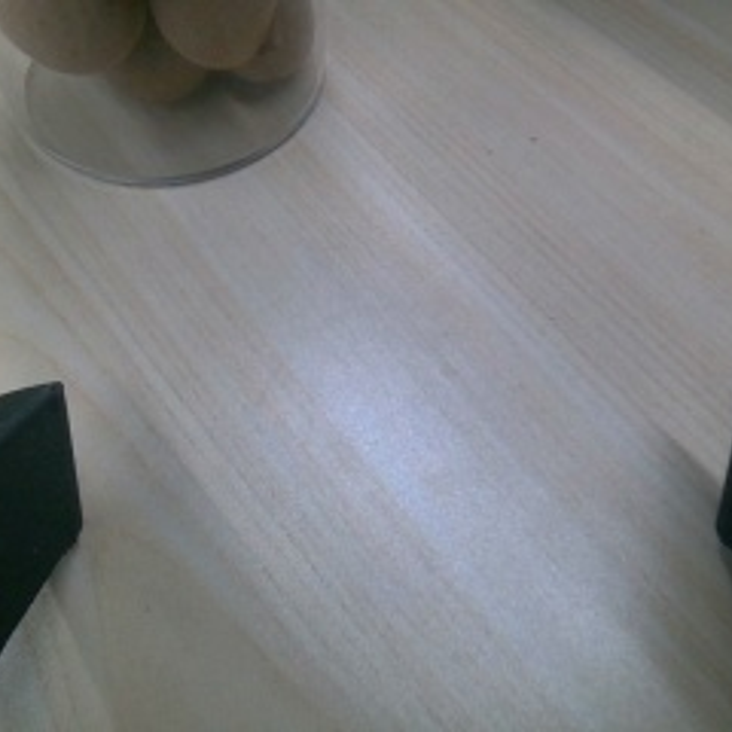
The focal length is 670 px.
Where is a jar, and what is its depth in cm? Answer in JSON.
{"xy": [169, 83], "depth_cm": 17.1}
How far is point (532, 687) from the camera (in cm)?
11.1
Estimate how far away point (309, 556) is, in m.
0.122
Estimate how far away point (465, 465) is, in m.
0.131
